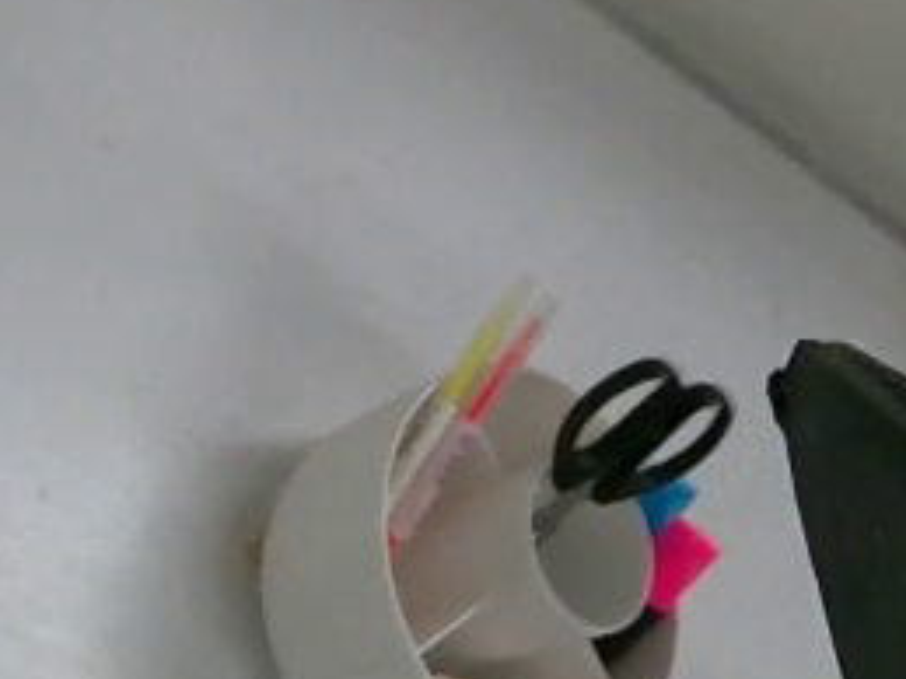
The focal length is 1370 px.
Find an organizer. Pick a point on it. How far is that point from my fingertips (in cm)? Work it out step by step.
Where the fingertips would meet: at (372, 369), depth ≈ 14.9 cm
Organizer: at (480, 603), depth ≈ 46.6 cm
Ahead = object depth − fingertip depth = 46.6 − 14.9 = 31.7 cm
Right of the fingertips ≈ 2.4 cm
Down from the fingertips ≈ 11.5 cm
Distance = √(ahead² + right² + down²) = √(31.7² + 2.4² + 11.5²) = 33.8 cm
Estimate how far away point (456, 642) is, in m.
0.484
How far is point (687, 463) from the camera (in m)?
0.497
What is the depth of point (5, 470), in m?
0.470
